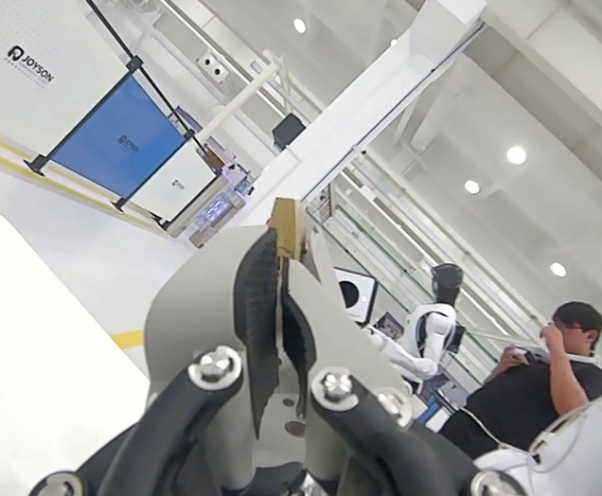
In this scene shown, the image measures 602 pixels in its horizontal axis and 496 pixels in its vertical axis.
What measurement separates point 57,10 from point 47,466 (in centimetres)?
292.5

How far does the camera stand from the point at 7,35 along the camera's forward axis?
2.424 metres

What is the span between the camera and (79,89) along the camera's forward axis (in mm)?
3140

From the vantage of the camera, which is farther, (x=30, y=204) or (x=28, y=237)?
(x=30, y=204)

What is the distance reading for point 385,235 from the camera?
20.833 ft

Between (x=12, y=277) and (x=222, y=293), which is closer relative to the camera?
(x=222, y=293)

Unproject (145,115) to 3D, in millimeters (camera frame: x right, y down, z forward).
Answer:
(-1329, -1125, 3878)

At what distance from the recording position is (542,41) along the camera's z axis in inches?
149.43

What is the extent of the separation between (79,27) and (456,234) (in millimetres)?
5169

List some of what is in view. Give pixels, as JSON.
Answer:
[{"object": "small brass key", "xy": [287, 228]}]

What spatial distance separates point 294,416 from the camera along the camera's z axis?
19.8 centimetres

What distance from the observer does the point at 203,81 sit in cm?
629.2

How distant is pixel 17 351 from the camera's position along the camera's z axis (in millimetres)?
469

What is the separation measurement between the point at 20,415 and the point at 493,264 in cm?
663.9

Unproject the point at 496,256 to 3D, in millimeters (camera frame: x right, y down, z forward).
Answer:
(2739, 127, 6355)

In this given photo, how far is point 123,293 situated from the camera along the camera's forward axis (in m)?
2.870

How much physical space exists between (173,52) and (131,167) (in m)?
2.739
